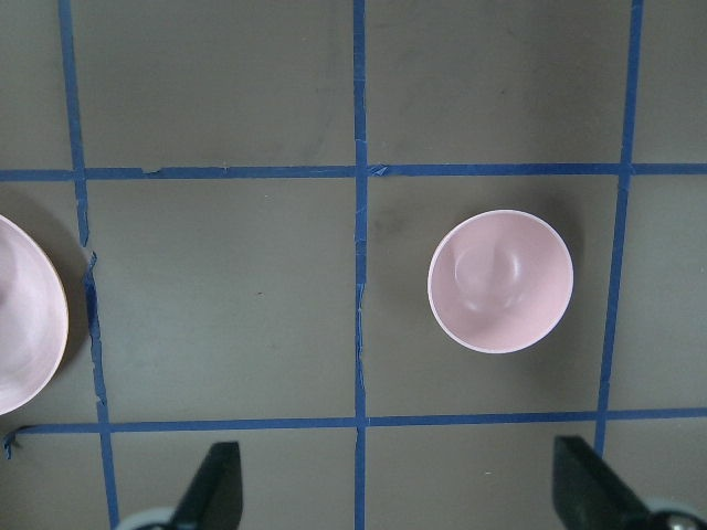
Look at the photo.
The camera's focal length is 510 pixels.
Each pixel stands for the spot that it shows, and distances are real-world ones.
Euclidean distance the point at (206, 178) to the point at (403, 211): 17.4 centimeters.
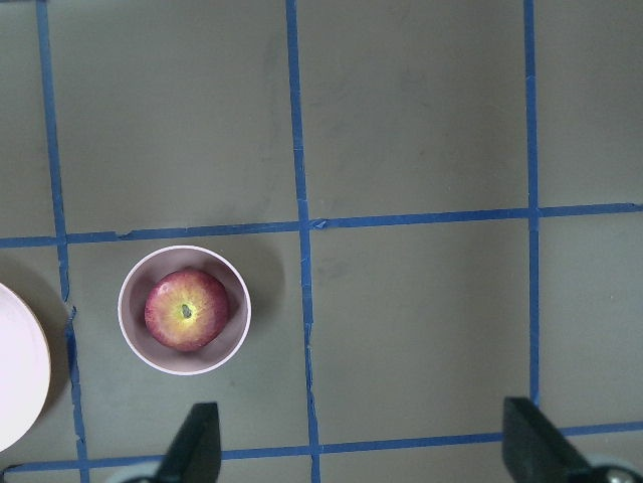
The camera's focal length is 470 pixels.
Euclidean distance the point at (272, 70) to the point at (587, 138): 32.3 centimeters.
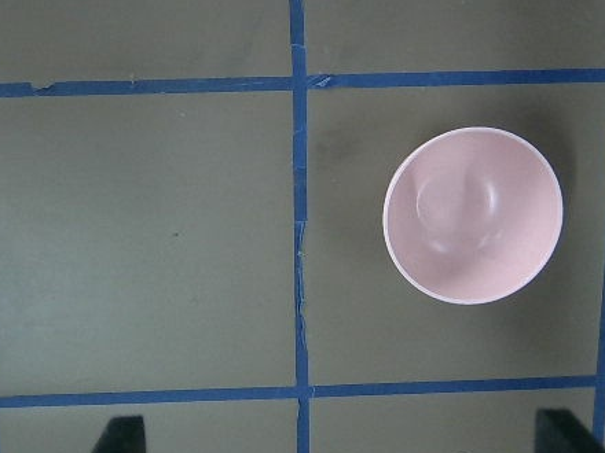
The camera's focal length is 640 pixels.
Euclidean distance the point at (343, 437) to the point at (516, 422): 13.8 centimeters.
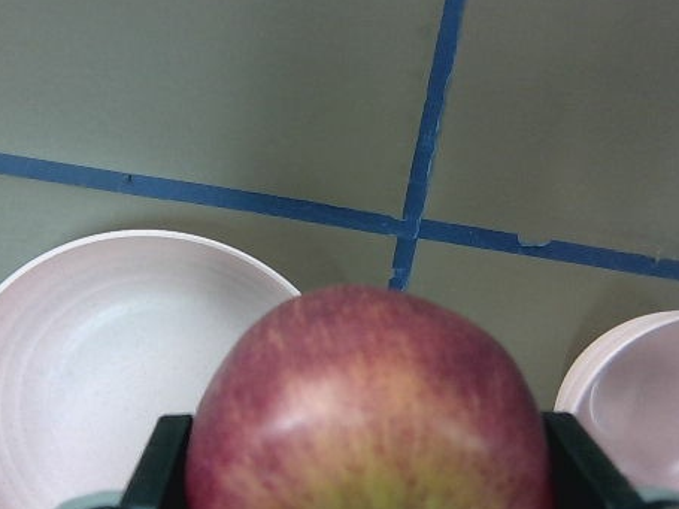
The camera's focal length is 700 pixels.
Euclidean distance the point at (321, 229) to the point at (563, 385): 14.0 centimeters.
